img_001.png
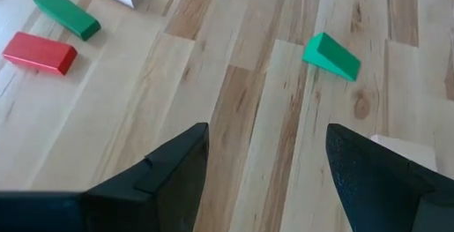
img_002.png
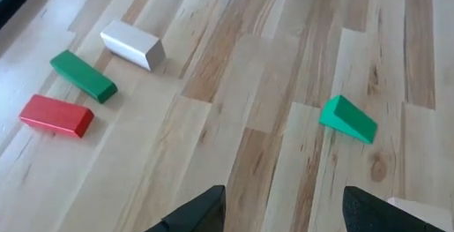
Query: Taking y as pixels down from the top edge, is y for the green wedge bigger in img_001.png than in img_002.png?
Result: no
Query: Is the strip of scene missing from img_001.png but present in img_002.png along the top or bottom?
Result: top
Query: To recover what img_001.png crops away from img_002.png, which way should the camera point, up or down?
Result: up
